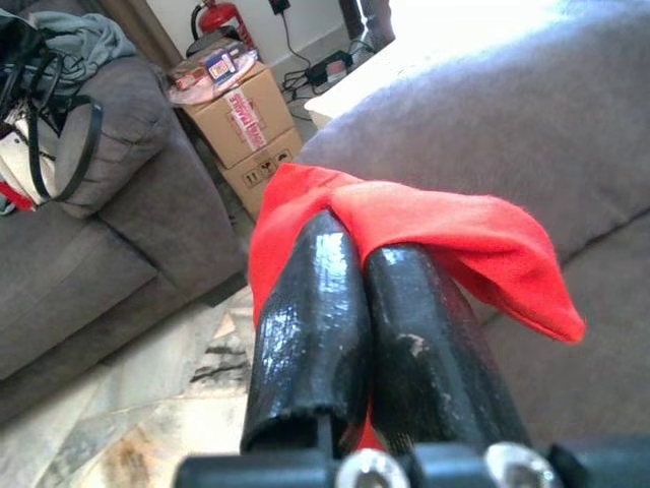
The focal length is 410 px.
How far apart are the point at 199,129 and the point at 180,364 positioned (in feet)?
1.916

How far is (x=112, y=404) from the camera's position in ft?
3.354

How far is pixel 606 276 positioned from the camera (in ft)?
1.148

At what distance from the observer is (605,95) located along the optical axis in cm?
36.4

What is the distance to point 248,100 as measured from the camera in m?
1.003

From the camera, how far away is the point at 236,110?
1.003 meters

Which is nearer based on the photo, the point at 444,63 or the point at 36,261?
the point at 444,63

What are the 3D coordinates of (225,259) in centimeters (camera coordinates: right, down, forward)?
(-24.2, 5.1, 100.4)

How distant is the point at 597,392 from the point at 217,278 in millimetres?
861

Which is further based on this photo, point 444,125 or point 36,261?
point 36,261

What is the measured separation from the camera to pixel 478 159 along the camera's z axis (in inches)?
13.96

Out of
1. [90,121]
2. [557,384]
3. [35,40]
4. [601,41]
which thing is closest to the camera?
[557,384]

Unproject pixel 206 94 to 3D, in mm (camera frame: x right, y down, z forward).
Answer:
(-282, -344, 976)

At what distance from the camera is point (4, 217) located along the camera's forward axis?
0.914 m

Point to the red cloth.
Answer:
(427,218)

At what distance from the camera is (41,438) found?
1034 mm

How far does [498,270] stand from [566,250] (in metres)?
0.344

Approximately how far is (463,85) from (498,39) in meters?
0.083
